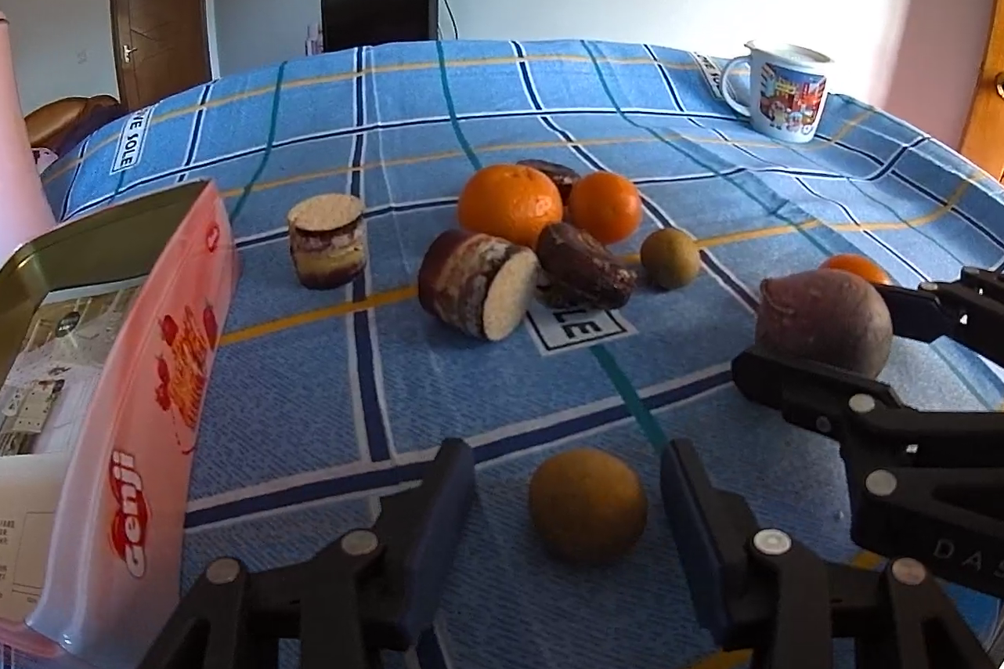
Taking depth into account, what's the distance between the brown fruit at (825, 315) and the small round brown-yellow fruit at (586, 499)?
A) 13.3 cm B) 8.7 cm C) 5.7 cm D) 20.3 cm
-> B
How wide is the small round brown-yellow fruit at (586, 499), for grasping purposes?
A) 4.8 cm B) 2.6 cm
-> B
The brown fruit at (825, 315) or the printed mug at (785, 78), farther from camera?
A) the brown fruit B) the printed mug
-> B
